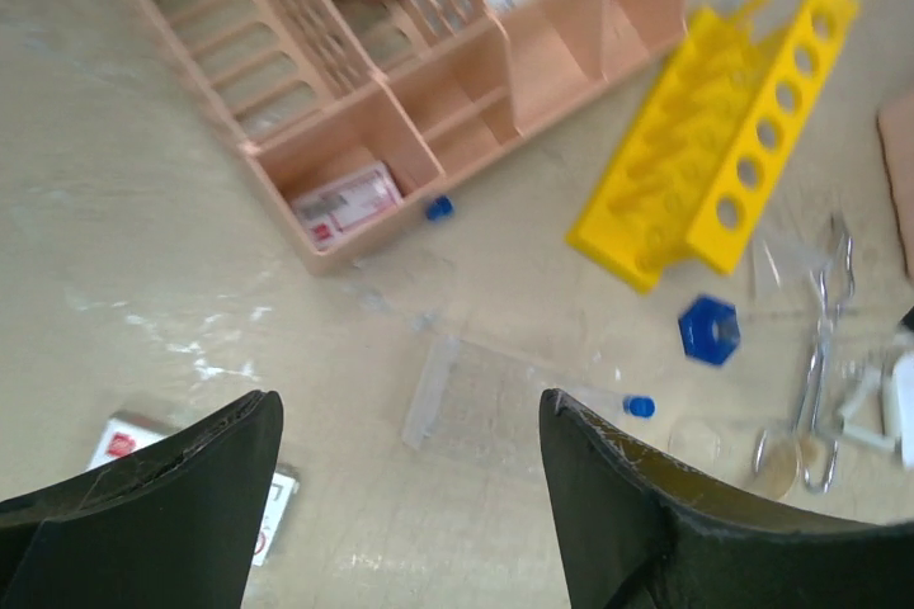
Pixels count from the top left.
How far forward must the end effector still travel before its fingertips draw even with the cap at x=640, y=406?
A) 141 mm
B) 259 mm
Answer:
A) 141 mm
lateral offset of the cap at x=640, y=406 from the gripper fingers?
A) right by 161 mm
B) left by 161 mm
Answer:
A) right by 161 mm
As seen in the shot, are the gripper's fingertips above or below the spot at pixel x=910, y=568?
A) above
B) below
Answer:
A) above
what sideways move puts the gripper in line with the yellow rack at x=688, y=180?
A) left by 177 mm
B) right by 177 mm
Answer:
B) right by 177 mm
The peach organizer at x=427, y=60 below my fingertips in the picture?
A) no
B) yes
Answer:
A) no
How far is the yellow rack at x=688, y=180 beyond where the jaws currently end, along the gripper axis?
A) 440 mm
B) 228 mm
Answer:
B) 228 mm
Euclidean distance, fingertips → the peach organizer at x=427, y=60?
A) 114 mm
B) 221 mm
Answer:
B) 221 mm
